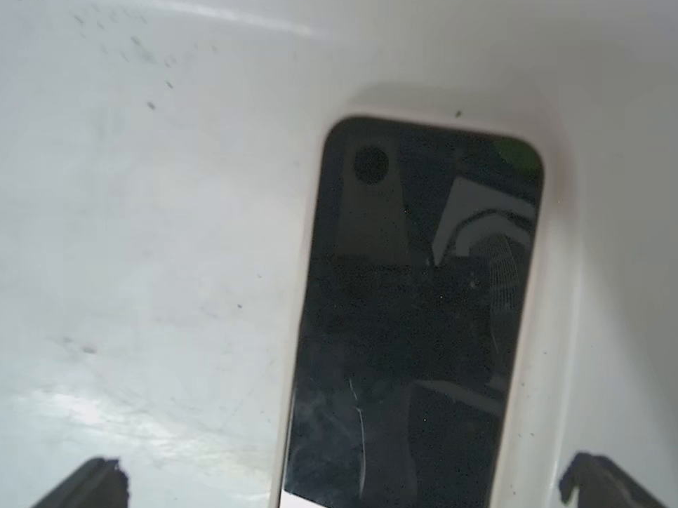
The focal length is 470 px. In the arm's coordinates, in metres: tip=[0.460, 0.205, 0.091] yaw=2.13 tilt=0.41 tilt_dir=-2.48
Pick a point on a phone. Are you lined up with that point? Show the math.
Phone: pixel (410, 353)
Spot straight below the gripper: (358, 335)
Gap right in the picture ≈ 0.018 m
Gap up in the picture ≈ -0.005 m
Picture right, in the arm's axes = (cos(yaw), sin(yaw)) = (cos(2.13), sin(2.13)) = (-0.531, 0.848)
Picture up, in the arm's axes = (-sin(yaw), cos(yaw)) = (-0.848, -0.531)
Move = gap right × picture right + gap up × picture up = 0.018 × (-0.531, 0.848) + (-0.005) × (-0.848, -0.531) = (-0.005, 0.018) m
Target = tip + move = (0.460, 0.205) + (-0.005, 0.018) = (0.455, 0.223) m
Distance to move = √((-0.005)² + 0.018²) = 0.019 m
Lined up (within 0.02 m)? 0.019 < 0.02, so yes
